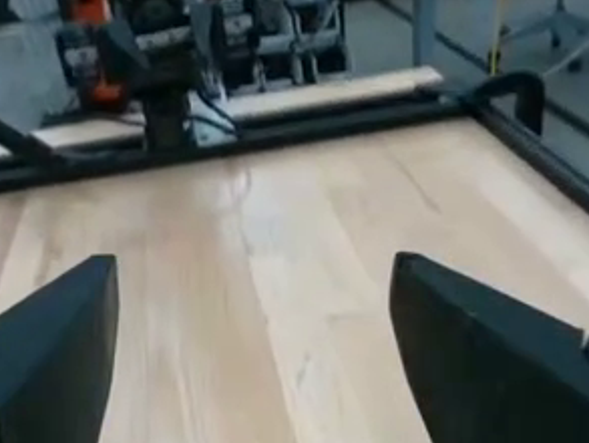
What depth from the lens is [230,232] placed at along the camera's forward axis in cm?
63.2

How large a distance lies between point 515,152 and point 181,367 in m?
0.44

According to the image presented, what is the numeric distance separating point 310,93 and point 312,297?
1.385 feet

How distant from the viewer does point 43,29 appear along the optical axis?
8.764 ft

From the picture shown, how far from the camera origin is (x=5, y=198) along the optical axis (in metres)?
0.72

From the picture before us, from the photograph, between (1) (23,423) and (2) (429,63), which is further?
(2) (429,63)

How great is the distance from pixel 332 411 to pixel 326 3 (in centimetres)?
210.9

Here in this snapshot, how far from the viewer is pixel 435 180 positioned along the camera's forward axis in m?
0.69

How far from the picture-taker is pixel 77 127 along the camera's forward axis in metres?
0.85

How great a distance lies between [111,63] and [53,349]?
507 millimetres

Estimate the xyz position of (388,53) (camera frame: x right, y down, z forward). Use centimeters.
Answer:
(47.7, -87.1, 341.3)

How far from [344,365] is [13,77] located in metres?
3.32

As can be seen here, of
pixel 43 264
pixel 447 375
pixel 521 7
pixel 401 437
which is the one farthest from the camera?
pixel 521 7

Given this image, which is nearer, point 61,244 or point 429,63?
point 61,244

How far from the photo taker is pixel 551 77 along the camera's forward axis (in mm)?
3150

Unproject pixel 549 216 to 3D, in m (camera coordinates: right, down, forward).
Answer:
(0.224, -0.006, 0.622)

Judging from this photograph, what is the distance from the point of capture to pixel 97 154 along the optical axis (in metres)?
0.76

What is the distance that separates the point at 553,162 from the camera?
672 millimetres

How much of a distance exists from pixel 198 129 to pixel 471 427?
2.362 feet

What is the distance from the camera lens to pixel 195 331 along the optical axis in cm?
51.3

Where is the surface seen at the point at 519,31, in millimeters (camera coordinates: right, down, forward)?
(1121, -966, 3420)

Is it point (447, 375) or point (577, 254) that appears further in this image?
point (577, 254)

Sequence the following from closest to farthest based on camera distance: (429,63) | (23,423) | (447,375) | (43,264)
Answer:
1. (23,423)
2. (447,375)
3. (43,264)
4. (429,63)
